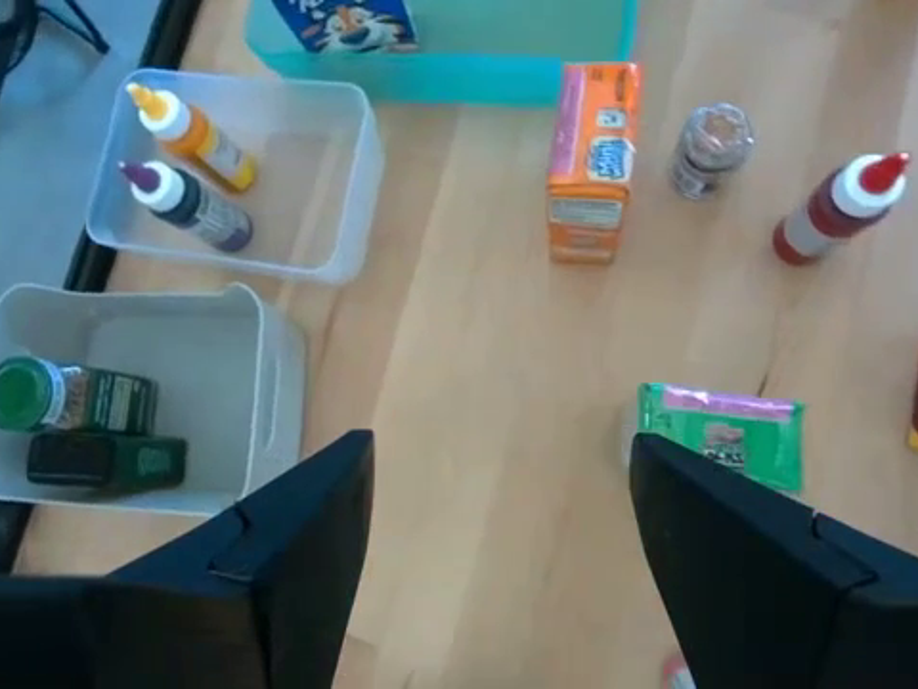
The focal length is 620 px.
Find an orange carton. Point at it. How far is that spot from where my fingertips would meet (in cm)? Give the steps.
Where the fingertips would meet: at (501, 458), depth ≈ 11.0 cm
Orange carton: at (601, 87), depth ≈ 30.1 cm
Ahead = object depth − fingertip depth = 30.1 − 11.0 = 19.1 cm
Right of the fingertips ≈ 6.7 cm
Down from the fingertips ≈ -14.8 cm
Total distance = √(ahead² + right² + down²) = √(19.1² + 6.7² + (-14.8)²) = 25.1 cm
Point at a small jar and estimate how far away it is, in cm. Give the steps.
Location: (44, 395)
Edges: (70, 430), (71, 365)
Size in pixels = √((71 − 70)² + (430 − 365)²) = 65 px
True size ≈ 4.0 cm
Depth = focal length × true size ÷ size in pixels = 620 × 4.0 ÷ 65 = 38.2 cm
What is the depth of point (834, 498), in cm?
36.8
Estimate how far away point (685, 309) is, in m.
0.399
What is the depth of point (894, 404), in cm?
36.9
